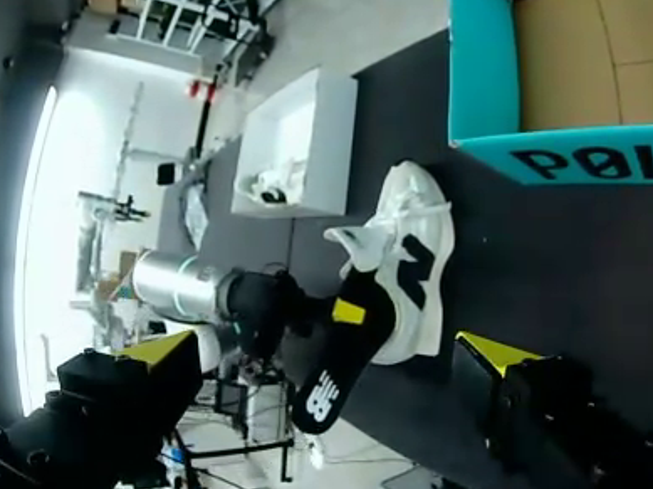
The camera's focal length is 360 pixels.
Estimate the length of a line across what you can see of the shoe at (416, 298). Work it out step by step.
Physical size ≈ 23.7 cm
Edges: (379, 199), (437, 354)
Size in pixels = √((437 − 379)² + (354 − 199)²) = 165 px
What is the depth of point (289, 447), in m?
2.04
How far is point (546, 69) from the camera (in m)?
0.36
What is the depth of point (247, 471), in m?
2.49
